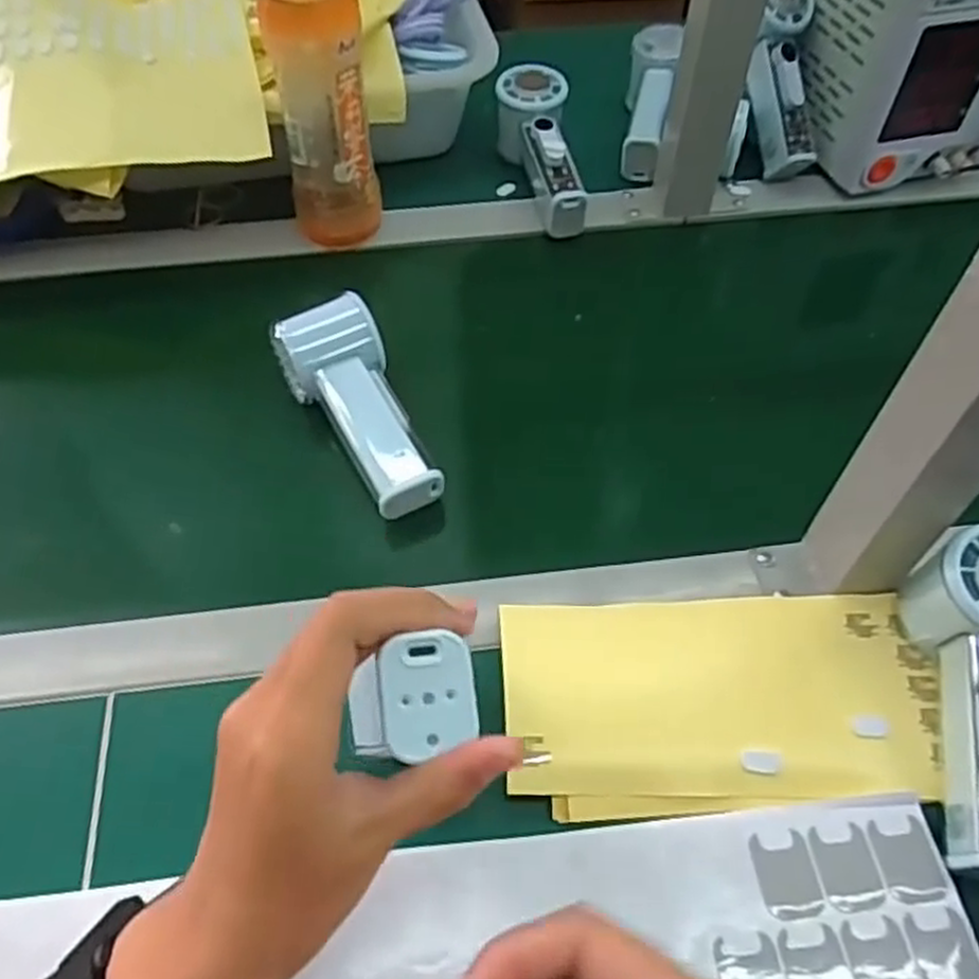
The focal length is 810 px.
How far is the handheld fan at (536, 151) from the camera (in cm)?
64.7
